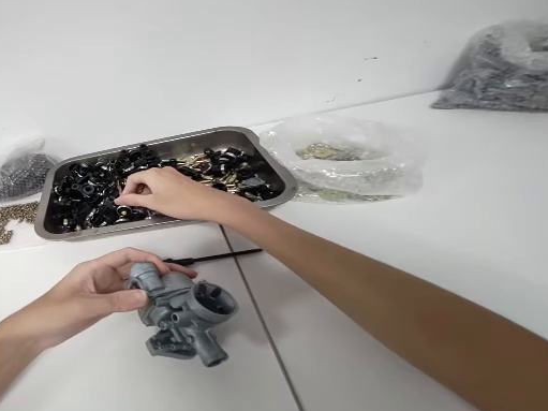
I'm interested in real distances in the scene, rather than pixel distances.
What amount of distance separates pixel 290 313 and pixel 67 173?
35.8 centimetres

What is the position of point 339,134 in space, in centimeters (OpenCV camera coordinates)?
(7.7, -12.1, 49.8)

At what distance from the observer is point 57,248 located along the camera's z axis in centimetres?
37.4

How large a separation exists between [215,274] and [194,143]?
288 millimetres

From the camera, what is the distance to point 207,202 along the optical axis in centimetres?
33.3

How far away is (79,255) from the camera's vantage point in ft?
1.23

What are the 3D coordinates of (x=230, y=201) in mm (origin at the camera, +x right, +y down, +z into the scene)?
(-38, -4, 340)

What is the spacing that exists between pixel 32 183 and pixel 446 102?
61.7cm

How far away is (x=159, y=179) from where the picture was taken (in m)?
0.34

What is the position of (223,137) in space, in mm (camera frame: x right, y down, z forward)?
(-67, -135, 520)

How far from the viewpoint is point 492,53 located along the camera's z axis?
22.47 inches

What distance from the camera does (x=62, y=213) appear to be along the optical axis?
37.8 centimetres

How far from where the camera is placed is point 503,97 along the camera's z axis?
577mm

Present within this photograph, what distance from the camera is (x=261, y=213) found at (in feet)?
1.12

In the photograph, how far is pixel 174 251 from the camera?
14.47 inches

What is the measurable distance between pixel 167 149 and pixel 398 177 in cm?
29.6
